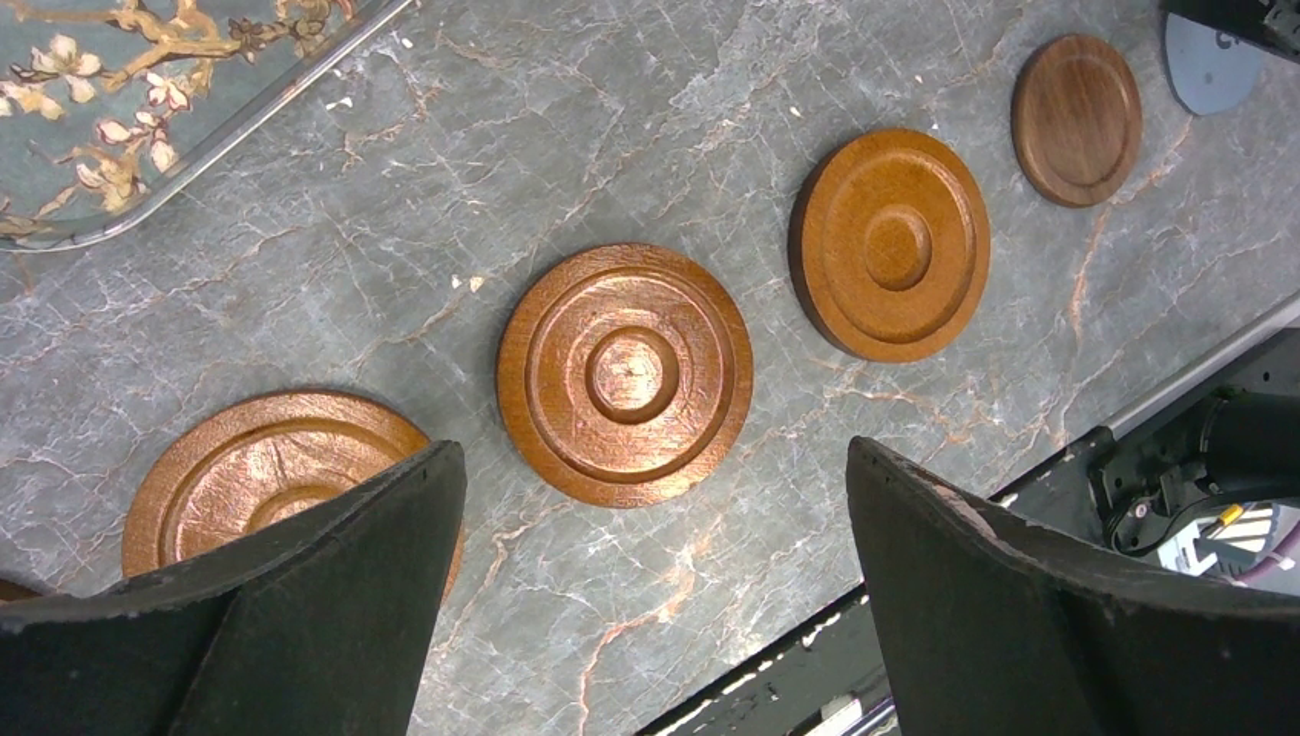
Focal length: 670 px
Where is the floral rectangular tray at (128, 75) vertically in the frame compared to the darker brown coaster at (624, 359), up or down?
up
Which way across the photo must the darker brown coaster at (624, 359) be dragged so that it reaches the grey-blue coaster at (1216, 62)? Answer right or left.
right
The darker brown coaster at (624, 359) stays where it is. Does the grey-blue coaster at (1216, 62) need to move up or down in the image to get there?
down
